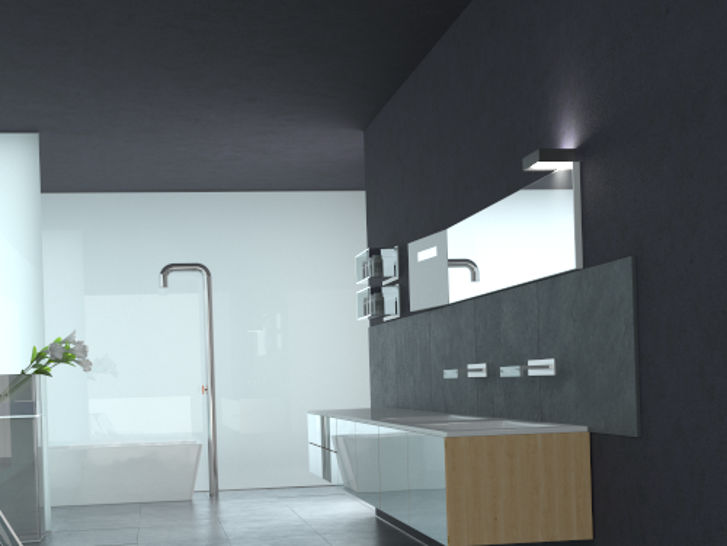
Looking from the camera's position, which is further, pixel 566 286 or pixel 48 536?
pixel 48 536

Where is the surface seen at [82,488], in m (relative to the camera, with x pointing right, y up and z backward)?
(-3.24, -2.48, -14.70)

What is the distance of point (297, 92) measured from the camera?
36.3ft

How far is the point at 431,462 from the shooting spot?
6494 mm

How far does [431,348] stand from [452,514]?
147 inches

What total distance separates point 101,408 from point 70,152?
3.84m

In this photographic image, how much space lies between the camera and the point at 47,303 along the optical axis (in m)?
16.0

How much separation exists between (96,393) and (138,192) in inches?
101

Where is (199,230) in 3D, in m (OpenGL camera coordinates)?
(-2.06, 0.52, -16.36)

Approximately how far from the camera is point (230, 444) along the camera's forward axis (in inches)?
637

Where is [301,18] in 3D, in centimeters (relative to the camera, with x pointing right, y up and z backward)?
(-42, 170, -885)

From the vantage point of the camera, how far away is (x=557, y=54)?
681 cm

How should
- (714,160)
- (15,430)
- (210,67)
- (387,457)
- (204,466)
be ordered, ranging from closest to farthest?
(714,160), (387,457), (210,67), (15,430), (204,466)

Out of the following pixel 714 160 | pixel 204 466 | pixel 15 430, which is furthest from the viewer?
pixel 204 466

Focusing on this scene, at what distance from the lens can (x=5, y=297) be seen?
1218cm

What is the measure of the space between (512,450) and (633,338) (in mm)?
909

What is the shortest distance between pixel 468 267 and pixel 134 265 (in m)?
8.40

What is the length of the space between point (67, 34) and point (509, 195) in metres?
3.45

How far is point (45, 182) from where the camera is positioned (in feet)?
50.5

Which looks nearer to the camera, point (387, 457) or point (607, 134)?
point (607, 134)

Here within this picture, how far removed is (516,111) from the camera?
298 inches

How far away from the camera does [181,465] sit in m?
14.9
